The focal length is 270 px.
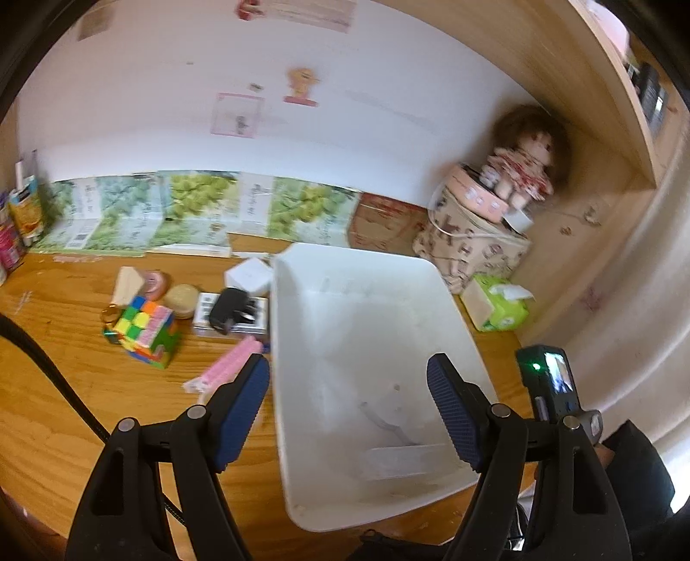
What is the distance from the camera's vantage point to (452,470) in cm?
26.2

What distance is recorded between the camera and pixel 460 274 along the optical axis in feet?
1.555

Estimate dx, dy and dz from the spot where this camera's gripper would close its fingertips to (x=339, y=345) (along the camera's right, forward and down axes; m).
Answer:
(-0.008, 0.224, 0.042)

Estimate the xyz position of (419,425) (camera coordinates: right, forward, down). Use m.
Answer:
(0.095, 0.301, 0.177)

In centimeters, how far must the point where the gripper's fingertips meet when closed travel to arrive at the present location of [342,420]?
19.2

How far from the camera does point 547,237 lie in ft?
1.367

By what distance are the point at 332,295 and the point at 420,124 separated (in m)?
0.331

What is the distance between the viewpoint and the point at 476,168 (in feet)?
1.476

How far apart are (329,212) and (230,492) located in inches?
18.37

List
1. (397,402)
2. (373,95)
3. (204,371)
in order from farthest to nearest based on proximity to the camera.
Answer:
1. (373,95)
2. (397,402)
3. (204,371)

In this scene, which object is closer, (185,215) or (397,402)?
(397,402)

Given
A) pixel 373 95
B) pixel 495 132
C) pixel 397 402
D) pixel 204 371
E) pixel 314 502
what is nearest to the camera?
pixel 314 502

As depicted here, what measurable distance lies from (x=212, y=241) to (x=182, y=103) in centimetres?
24.3

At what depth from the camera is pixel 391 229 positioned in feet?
1.808

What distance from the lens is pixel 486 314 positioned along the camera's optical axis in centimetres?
44.1

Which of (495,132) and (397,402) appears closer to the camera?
(397,402)

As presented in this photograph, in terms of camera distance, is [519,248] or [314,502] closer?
[314,502]

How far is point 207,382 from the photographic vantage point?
0.242m

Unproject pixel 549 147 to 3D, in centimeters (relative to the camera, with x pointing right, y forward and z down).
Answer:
(36.9, 32.5, -25.5)

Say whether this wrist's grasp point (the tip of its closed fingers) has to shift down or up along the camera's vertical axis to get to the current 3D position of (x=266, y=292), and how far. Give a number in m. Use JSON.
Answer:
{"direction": "up", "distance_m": 0.028}

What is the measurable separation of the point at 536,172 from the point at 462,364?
14.52 inches

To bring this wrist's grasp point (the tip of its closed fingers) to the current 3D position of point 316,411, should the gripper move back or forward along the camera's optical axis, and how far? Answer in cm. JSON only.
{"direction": "forward", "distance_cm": 15.1}

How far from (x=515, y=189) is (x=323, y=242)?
379mm

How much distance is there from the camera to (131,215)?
0.379 meters

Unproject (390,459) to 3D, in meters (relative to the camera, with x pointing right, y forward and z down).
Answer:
(0.052, 0.259, 0.199)

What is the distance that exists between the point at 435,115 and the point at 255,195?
1.147 ft

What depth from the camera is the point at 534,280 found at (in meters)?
0.452
